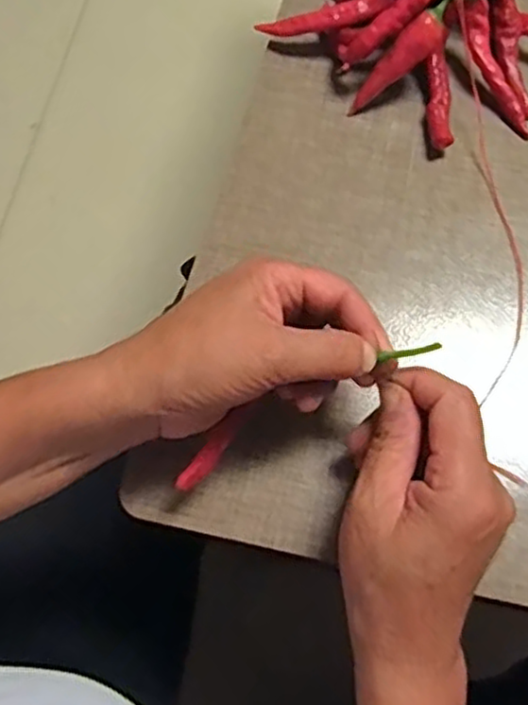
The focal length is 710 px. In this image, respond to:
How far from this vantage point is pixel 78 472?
323 mm

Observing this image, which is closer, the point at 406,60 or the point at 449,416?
the point at 449,416

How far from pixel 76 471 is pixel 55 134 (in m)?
0.92

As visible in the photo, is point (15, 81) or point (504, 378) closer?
point (504, 378)

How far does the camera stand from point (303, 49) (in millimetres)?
449

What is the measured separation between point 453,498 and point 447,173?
21.6cm

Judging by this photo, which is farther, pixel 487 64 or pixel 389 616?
pixel 487 64

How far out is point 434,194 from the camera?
41.0 centimetres

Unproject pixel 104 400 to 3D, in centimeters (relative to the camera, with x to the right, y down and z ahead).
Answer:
(-6.1, 1.7, 28.9)

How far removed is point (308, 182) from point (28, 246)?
2.482ft

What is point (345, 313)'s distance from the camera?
0.31 meters

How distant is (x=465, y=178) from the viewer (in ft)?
1.35

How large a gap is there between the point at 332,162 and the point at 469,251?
101mm

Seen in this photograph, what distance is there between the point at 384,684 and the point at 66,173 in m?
0.95

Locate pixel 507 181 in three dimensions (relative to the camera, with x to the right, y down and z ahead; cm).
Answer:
(14.9, -10.4, 40.9)

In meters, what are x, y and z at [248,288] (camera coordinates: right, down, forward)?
(-0.006, -0.028, 0.301)

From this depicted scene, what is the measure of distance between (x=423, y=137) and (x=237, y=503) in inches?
9.48

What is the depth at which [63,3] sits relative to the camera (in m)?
1.23

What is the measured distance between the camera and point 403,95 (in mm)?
433

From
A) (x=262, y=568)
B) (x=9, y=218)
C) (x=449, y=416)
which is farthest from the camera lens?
(x=9, y=218)

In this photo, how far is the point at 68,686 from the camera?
42.9 centimetres

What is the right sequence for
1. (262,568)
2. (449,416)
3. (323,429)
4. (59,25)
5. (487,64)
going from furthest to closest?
(59,25), (262,568), (487,64), (323,429), (449,416)

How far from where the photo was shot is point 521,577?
0.34 meters
